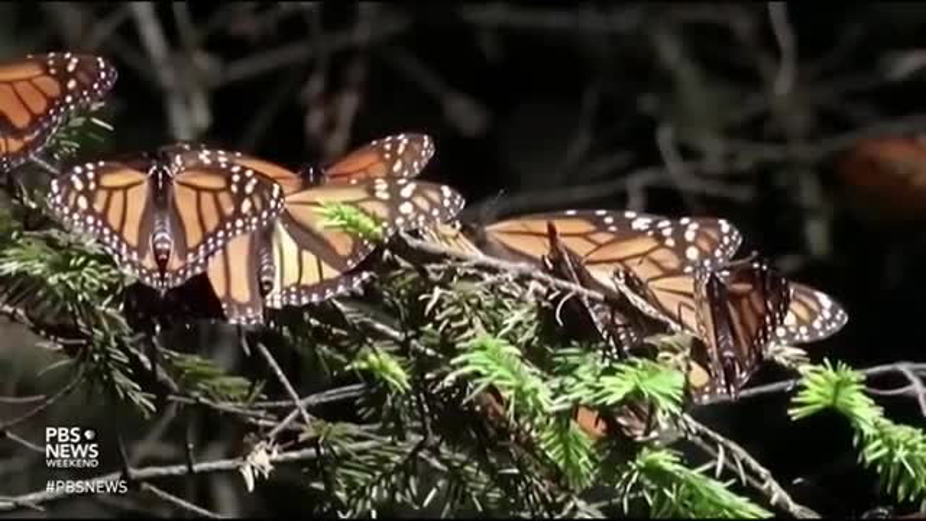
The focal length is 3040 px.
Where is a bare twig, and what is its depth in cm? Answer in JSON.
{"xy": [288, 390], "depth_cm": 70.0}
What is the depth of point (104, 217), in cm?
65.6
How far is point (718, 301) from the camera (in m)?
0.653
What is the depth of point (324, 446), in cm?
68.4
